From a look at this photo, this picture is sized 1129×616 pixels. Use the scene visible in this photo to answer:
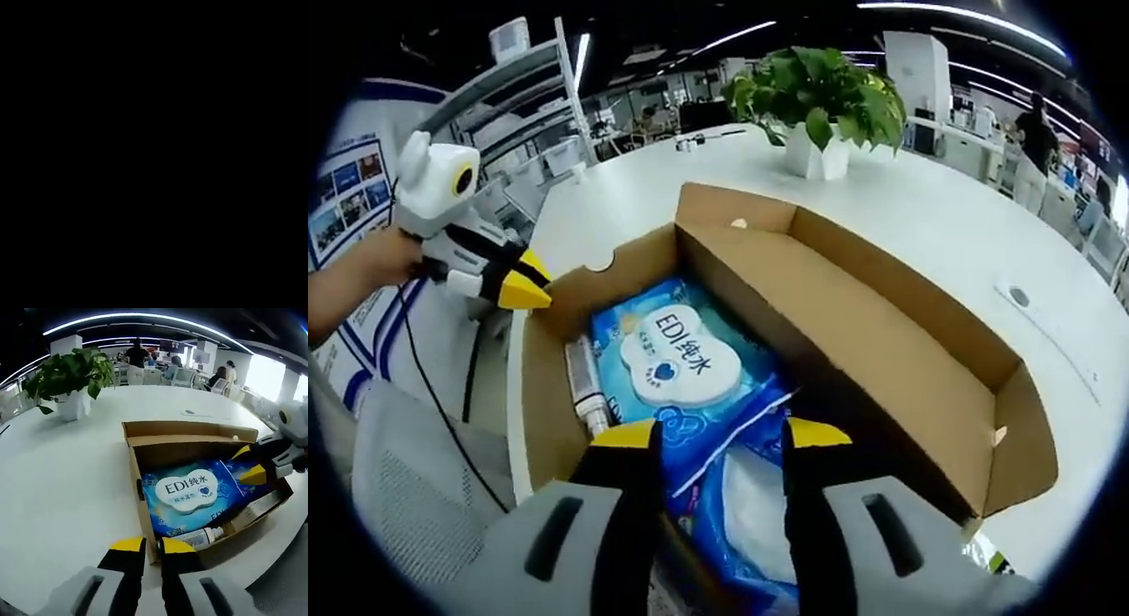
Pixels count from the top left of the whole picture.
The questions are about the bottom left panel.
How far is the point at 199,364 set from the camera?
9.182 ft

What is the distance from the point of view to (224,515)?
0.595ft

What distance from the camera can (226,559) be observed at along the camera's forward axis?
0.15 meters

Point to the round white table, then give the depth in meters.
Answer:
(38, 482), 0.234 meters

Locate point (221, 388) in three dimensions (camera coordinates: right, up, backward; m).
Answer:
(1.492, 1.696, -2.455)

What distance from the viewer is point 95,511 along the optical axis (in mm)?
207

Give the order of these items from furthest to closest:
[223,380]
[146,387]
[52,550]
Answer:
1. [223,380]
2. [146,387]
3. [52,550]

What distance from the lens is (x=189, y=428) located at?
37.3cm

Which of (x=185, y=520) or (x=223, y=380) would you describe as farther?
(x=223, y=380)

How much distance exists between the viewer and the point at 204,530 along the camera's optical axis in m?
0.17

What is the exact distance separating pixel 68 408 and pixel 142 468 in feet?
1.37

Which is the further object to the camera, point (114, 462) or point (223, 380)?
point (223, 380)

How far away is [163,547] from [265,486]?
10.26 inches

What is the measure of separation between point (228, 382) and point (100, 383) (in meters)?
3.15

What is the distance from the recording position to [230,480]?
0.22 meters

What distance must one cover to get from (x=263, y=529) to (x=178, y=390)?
945 mm

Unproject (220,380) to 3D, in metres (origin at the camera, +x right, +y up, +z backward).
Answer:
(1.386, 1.773, -2.231)

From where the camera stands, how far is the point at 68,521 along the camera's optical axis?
0.606 ft
